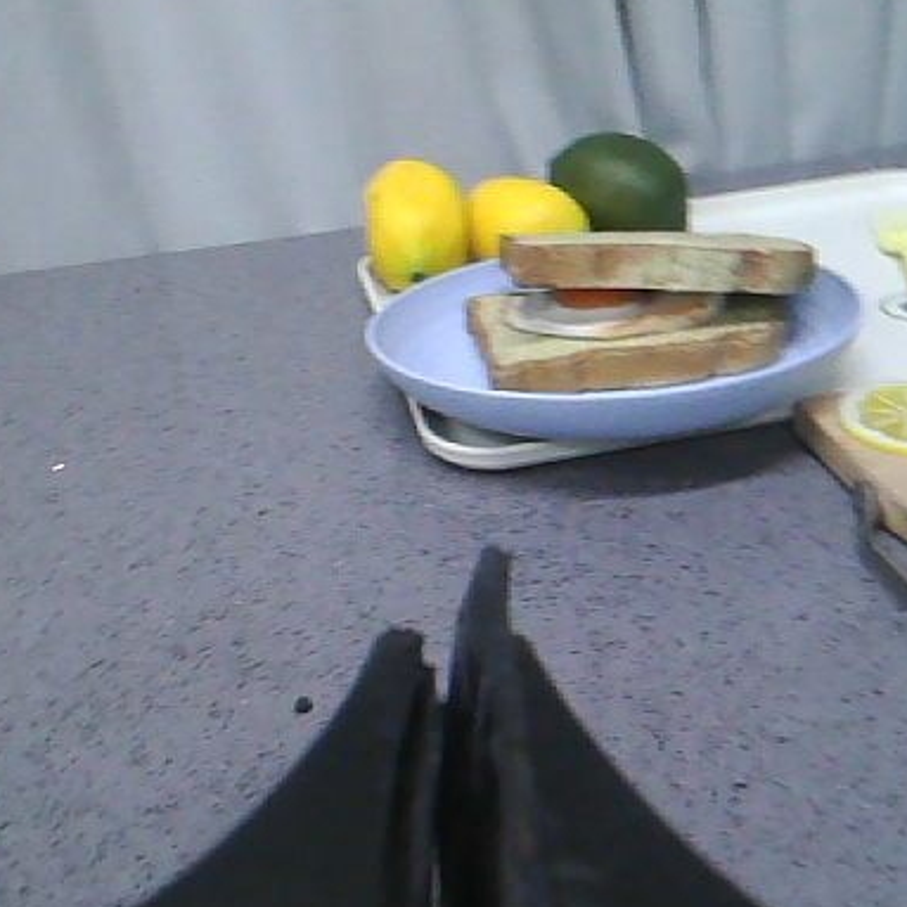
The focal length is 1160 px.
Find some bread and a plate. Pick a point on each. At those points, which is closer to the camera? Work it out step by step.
Bread: pixel (749, 332), depth ~ 50.8 cm
Plate: pixel (422, 344), depth ~ 56.8 cm
Depths: 50.8 < 56.8
Closer to the camera: bread
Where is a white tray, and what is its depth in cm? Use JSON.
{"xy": [827, 214], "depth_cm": 73.2}
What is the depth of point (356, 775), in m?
0.09
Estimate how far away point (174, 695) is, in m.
0.39
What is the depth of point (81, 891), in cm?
32.2
